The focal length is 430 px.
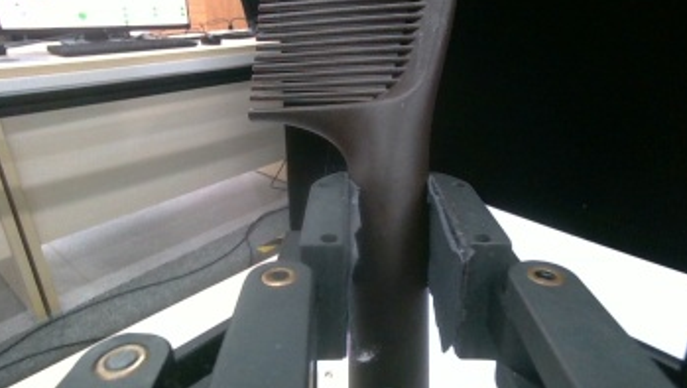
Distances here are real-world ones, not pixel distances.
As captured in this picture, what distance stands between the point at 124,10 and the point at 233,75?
24.50 inches

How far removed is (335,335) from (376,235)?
0.070 ft

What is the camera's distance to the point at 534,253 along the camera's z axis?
1.428 feet

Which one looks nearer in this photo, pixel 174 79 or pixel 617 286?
pixel 617 286

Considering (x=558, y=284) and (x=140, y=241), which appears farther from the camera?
(x=140, y=241)

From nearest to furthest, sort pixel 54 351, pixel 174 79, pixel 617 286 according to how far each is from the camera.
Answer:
pixel 617 286
pixel 174 79
pixel 54 351

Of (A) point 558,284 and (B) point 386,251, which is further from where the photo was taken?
(B) point 386,251

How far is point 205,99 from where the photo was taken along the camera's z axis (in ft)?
4.673

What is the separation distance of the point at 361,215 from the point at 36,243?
54.75 inches

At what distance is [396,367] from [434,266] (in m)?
0.021

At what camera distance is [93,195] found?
1.258 metres

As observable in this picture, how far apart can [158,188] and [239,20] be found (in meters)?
0.910

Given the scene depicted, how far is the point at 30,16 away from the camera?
4.041 feet

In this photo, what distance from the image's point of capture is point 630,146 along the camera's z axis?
23.48 inches

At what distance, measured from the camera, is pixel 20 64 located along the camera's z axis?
1.028 metres

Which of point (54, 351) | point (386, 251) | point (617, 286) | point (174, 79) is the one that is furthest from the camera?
point (54, 351)

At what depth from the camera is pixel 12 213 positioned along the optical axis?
43.80 inches

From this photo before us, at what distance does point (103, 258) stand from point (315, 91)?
170.5 cm

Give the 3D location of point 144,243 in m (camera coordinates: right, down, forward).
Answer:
(-0.759, 0.188, 1.639)

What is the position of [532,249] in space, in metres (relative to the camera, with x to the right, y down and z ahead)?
(0.197, 0.057, 0.443)

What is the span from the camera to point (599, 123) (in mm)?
616

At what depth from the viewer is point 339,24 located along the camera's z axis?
3.43 inches

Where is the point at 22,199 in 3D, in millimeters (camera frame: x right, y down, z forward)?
(-843, 15, 1121)
